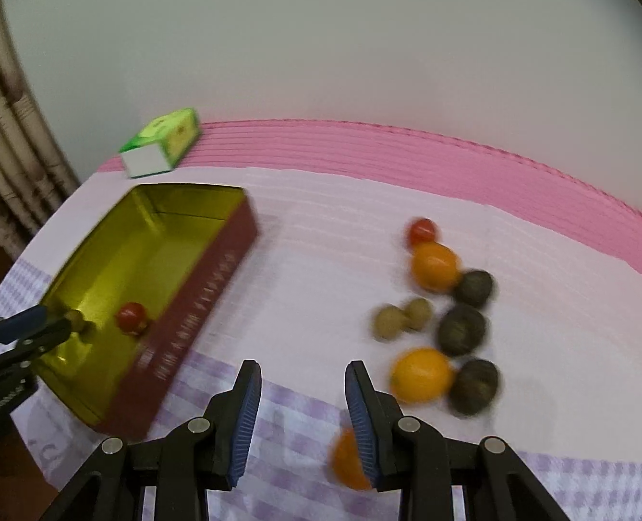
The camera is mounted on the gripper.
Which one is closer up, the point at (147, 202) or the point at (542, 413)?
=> the point at (542, 413)
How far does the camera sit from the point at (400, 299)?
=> about 22.8cm
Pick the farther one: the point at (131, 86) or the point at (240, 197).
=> the point at (131, 86)
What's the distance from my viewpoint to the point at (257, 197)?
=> about 33.2cm
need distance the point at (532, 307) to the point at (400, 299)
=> about 12.5cm
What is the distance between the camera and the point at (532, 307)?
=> about 20.9cm
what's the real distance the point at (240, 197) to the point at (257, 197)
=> about 6.7cm
